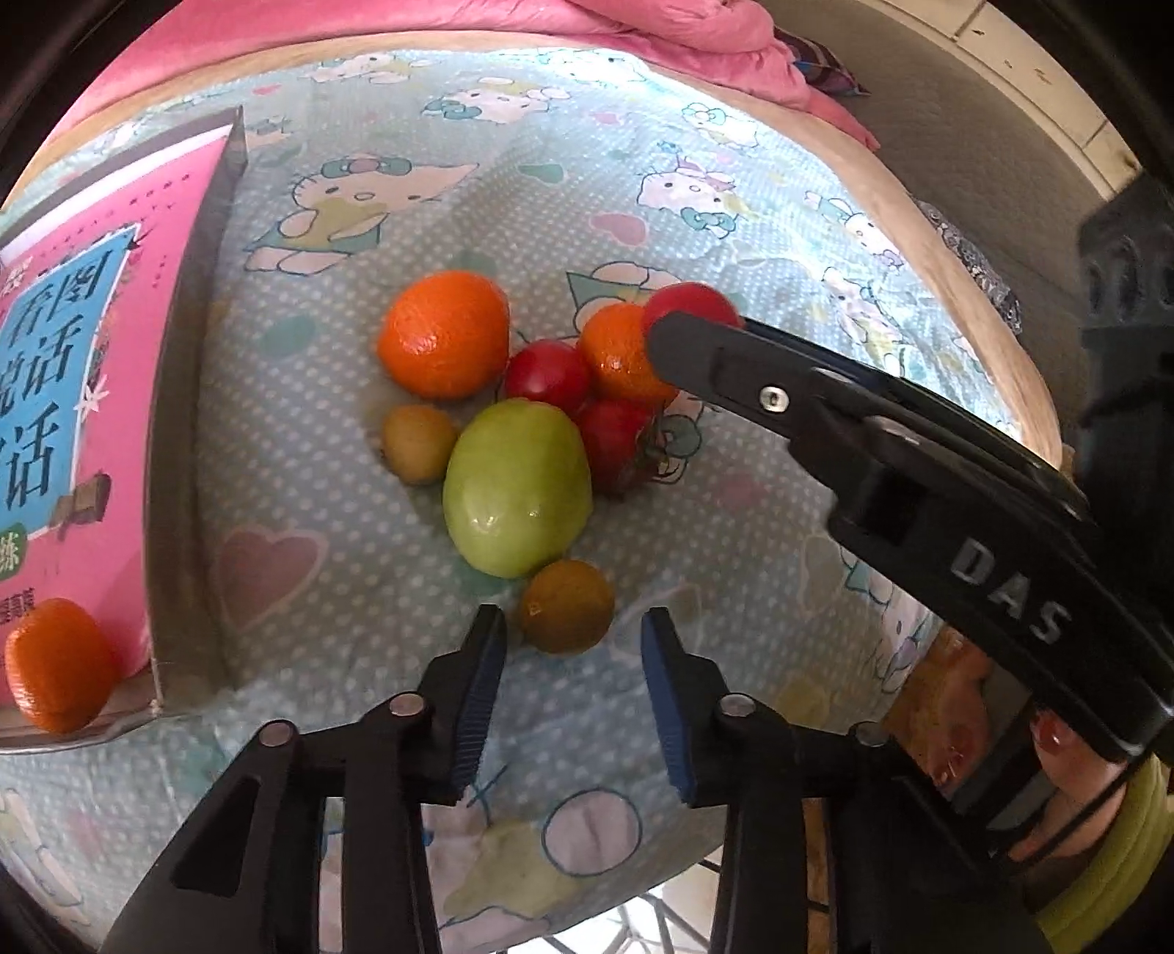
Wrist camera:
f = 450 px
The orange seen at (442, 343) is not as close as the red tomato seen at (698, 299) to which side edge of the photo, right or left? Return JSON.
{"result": "right"}
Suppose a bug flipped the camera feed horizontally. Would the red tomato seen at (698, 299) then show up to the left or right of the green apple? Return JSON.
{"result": "left"}
